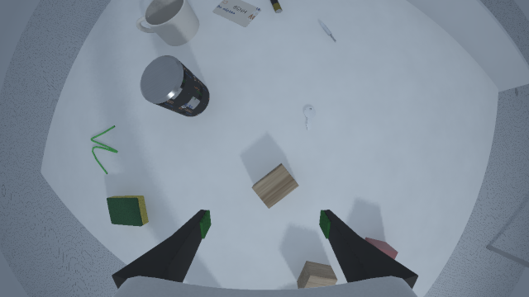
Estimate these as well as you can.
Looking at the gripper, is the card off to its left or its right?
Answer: Left.
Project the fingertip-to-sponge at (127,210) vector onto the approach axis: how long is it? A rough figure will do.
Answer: 165 mm.
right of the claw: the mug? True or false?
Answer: False.
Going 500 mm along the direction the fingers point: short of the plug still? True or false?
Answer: False.
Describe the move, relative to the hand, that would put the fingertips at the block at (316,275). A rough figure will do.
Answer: Right: 83 mm, down: 175 mm and forward: 116 mm.
